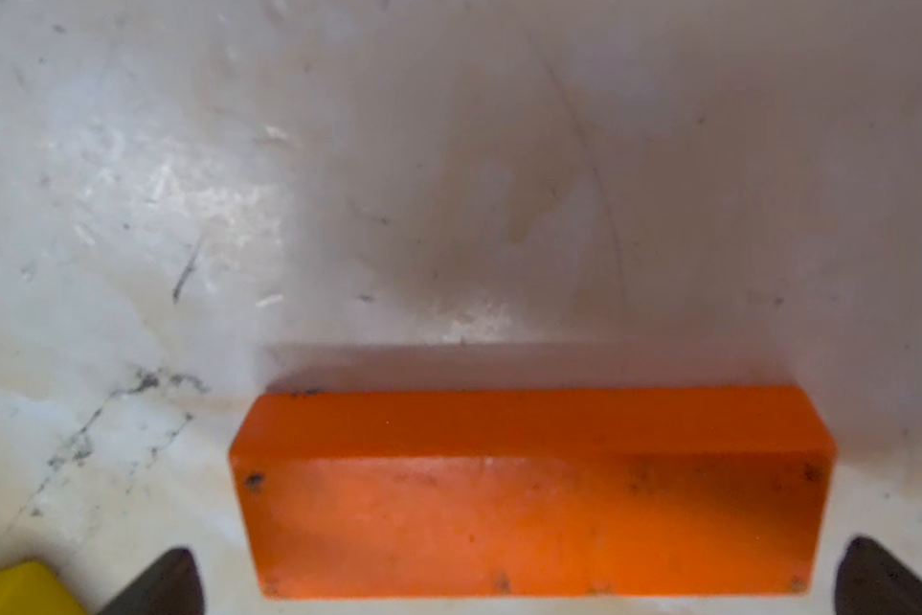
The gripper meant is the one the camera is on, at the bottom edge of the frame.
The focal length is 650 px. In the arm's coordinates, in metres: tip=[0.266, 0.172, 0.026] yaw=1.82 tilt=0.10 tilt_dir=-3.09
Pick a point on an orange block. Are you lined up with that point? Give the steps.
Orange block: pixel (528, 495)
Going straight down, the gripper lands at: (505, 560)
Gap right in the image ~ 0.003 m
Gap up in the image ~ 0.012 m
Image right, in the arm's axes = (cos(yaw), sin(yaw)) = (cos(1.82), sin(1.82)) = (-0.247, 0.969)
Image up, in the arm's axes = (-sin(yaw), cos(yaw)) = (-0.969, -0.247)
Move = gap right * image right + gap up * image up = 0.003 * (-0.247, 0.969) + 0.012 * (-0.969, -0.247) = (-0.012, 0.000) m
Goal = tip + move = (0.266, 0.172) + (-0.012, 0.000) = (0.254, 0.172) m
Length of the move = sqrt((-0.012)**2 + 0.000**2) = 0.012 m
Lined up (within 0.02 m)? 0.012 < 0.02, so yes
